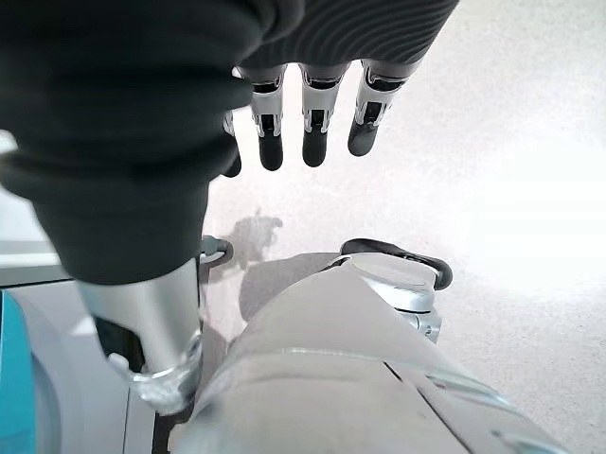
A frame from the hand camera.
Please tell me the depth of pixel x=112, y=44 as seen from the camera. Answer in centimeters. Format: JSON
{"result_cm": 4.1}

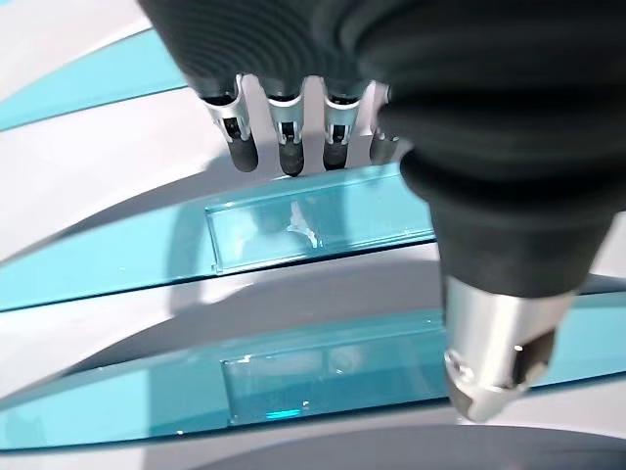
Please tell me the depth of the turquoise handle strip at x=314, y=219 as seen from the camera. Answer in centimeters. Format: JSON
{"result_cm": 12.0}

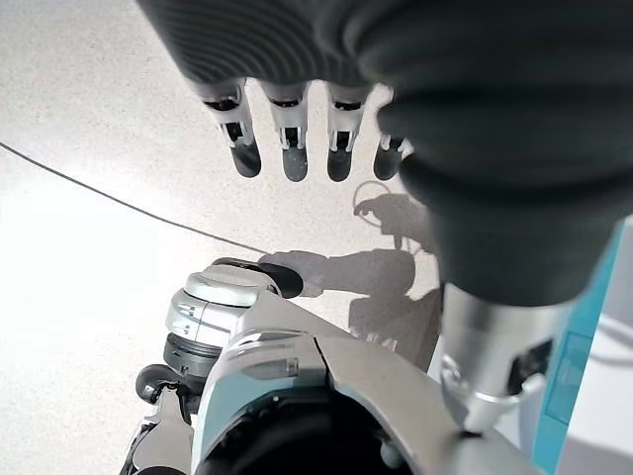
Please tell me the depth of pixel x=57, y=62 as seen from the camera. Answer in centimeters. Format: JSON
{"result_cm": 58.0}

